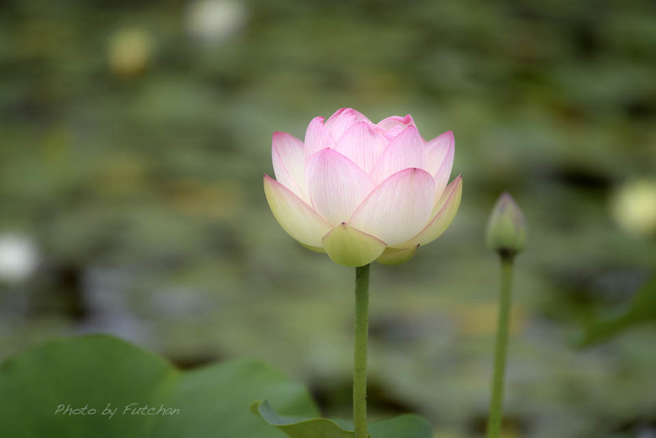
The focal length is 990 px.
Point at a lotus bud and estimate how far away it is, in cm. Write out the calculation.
Pixel: (506, 227)
Endpoints: (506, 191), (506, 256)
Size in the image = 256 - 191 = 65 px
Actual size ≈ 6.1 cm
Depth = focal length · actual size / size in the image = 990 · 6.1 / 65 = 92.9 cm
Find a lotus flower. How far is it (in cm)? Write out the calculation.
Pixel: (363, 187)
Endpoints: (264, 182), (461, 193)
Size in the image = √((461 - 264)² + (193 - 182)²) = 197 px
Actual size ≈ 15.5 cm
Depth = focal length · actual size / size in the image = 990 · 15.5 / 197 = 77.9 cm
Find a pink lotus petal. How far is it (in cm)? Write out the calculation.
Pixel: (397, 207)
Endpoints: (364, 231), (432, 179)
Size in the image = √((432 - 364)² + (231 - 179)²) = 86 px
Actual size ≈ 6.7 cm
Depth = focal length · actual size / size in the image = 990 · 6.7 / 86 = 77.1 cm
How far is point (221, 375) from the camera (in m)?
1.000
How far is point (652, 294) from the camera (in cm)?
108.9
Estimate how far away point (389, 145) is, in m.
0.775
